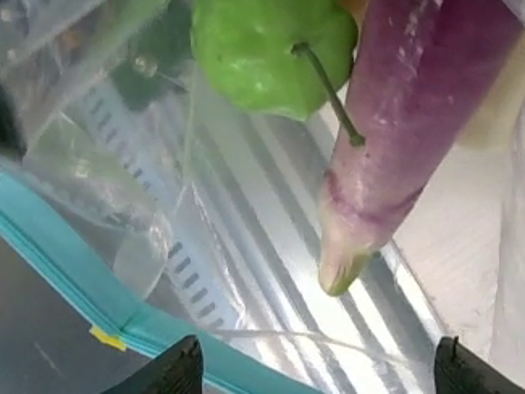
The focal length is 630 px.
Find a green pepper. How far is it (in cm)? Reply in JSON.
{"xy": [272, 28], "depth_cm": 18.2}
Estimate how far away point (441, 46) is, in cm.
17.2
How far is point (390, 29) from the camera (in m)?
0.176
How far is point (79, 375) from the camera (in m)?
0.503
